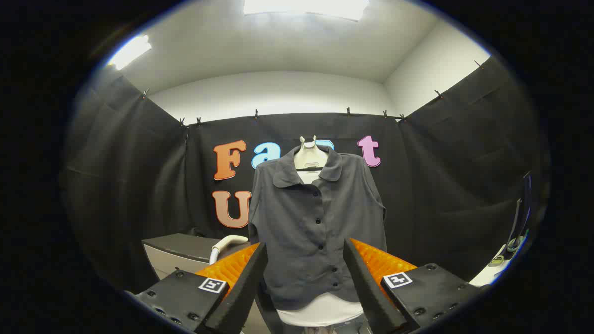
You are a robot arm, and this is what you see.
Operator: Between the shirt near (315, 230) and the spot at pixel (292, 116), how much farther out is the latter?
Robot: 0.86 m
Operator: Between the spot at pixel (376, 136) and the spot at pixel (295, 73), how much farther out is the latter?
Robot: 0.58 m
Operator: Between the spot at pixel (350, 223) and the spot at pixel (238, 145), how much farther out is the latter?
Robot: 0.78 m
